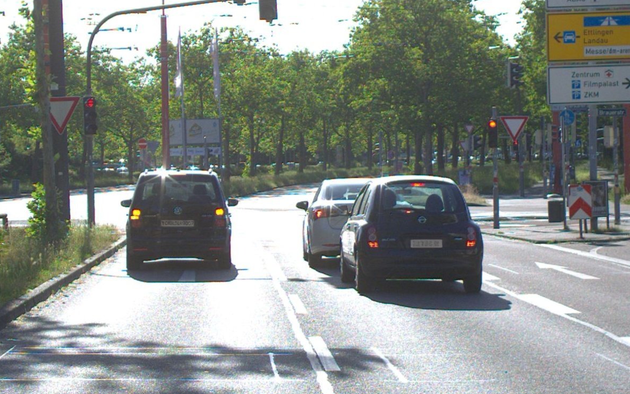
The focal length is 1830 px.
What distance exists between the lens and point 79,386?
1343 centimetres

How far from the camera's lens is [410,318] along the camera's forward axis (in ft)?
65.0

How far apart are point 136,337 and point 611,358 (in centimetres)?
453

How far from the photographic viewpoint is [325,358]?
1565cm

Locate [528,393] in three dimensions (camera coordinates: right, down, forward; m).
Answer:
(1.53, 1.40, 13.13)

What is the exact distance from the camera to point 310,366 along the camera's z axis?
15.0m

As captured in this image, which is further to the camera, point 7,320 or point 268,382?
point 7,320

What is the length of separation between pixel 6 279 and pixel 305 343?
19.8 feet

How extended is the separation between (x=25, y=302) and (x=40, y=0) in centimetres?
1435

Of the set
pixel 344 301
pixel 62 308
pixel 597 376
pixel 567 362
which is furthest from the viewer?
pixel 344 301

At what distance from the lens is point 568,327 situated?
18946mm

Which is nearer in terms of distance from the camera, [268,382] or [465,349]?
[268,382]

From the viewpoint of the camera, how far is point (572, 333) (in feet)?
60.2

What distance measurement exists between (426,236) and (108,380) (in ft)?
33.2

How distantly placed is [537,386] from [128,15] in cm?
2662

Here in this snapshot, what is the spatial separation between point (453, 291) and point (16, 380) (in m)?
11.5

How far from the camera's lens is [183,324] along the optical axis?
18.9m

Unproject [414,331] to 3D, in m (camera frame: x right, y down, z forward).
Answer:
(1.00, 1.34, 18.36)

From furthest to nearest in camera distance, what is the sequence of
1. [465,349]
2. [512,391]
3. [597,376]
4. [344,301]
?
[344,301], [465,349], [597,376], [512,391]

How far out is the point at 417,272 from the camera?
23.4 metres

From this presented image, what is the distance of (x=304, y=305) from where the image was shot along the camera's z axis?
2182 centimetres

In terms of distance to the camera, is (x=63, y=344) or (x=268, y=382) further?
(x=63, y=344)

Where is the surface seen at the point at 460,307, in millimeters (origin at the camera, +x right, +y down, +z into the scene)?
(1719, 1302, 21648)
